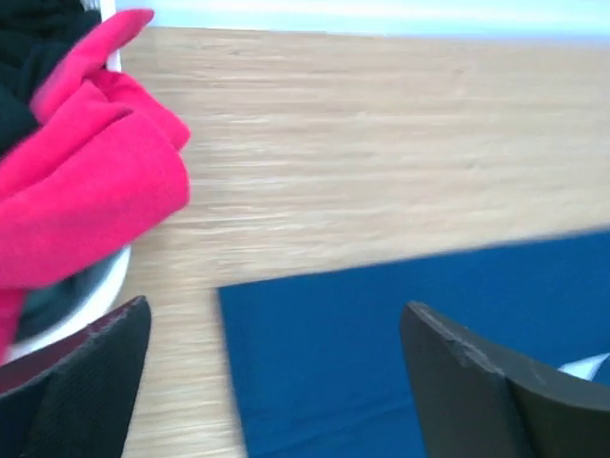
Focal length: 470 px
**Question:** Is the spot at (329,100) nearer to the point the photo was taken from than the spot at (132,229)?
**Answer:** no

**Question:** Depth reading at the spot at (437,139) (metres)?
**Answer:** 0.461 m

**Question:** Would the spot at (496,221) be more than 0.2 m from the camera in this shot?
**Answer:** yes

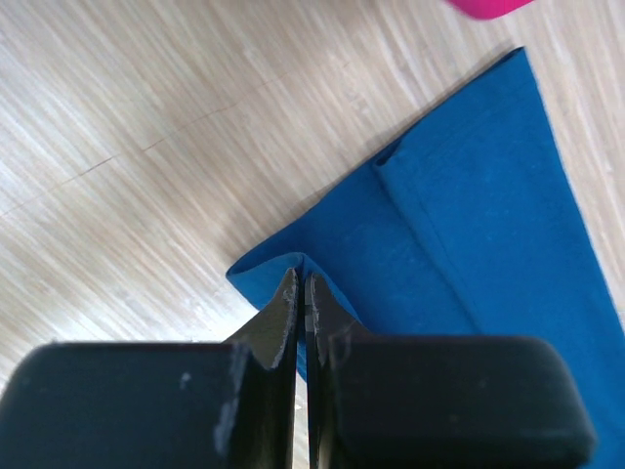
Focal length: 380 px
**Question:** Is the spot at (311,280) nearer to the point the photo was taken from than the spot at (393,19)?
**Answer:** yes

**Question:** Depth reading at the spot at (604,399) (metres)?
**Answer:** 0.342 m

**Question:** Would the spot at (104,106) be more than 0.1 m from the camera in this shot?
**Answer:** yes

